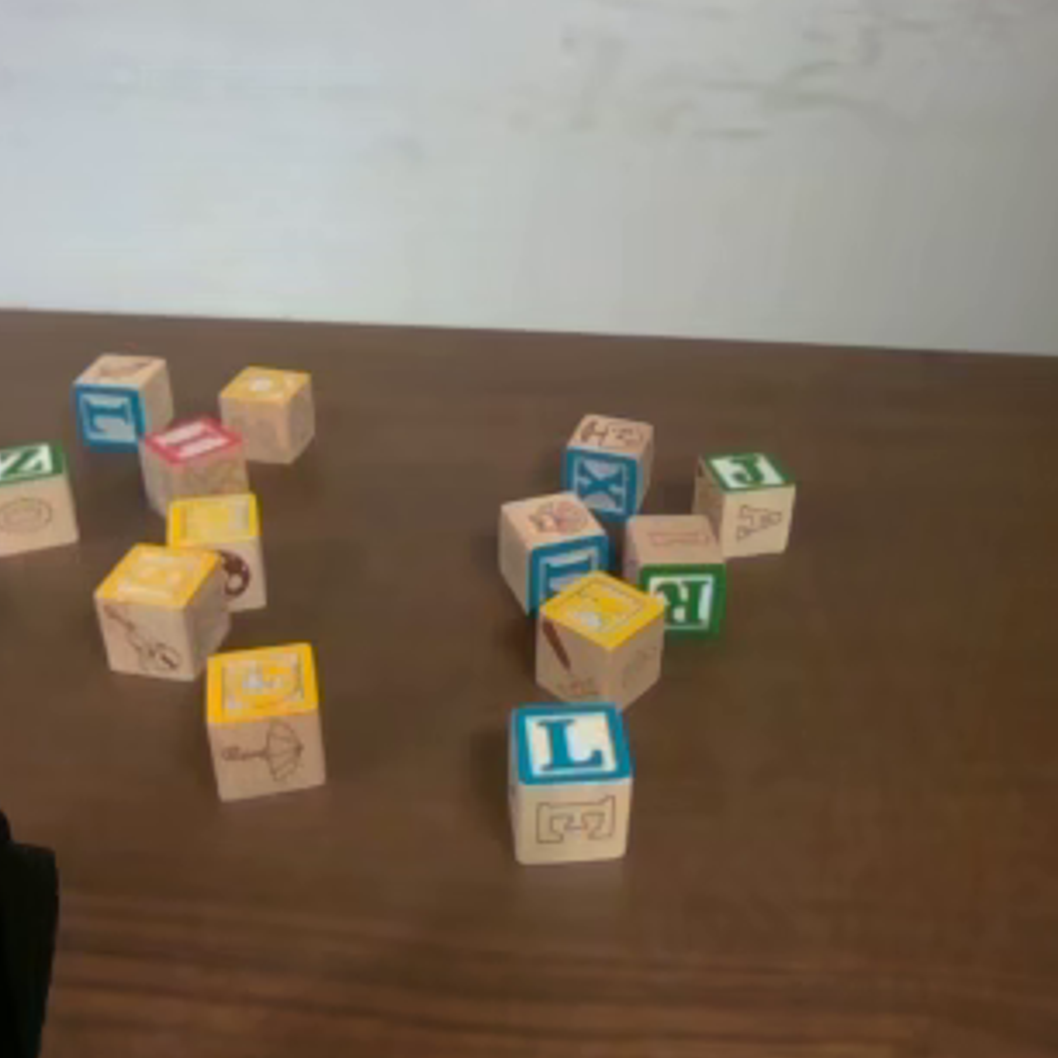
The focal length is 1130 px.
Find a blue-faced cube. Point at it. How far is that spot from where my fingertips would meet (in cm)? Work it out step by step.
Where the fingertips would meet: pixel (568, 875), depth ≈ 9.5 cm
Blue-faced cube: pixel (554, 548), depth ≈ 40.0 cm
Ahead = object depth - fingertip depth = 40.0 - 9.5 = 30.5 cm
Right of the fingertips ≈ -0.5 cm
Down from the fingertips ≈ -0.5 cm
Straight-line distance = √(ahead² + right² + down²) = √(30.5² + (-0.5)² + (-0.5)²) = 30.5 cm
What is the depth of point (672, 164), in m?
0.60
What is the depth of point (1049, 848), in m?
0.32
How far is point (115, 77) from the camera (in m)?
0.58
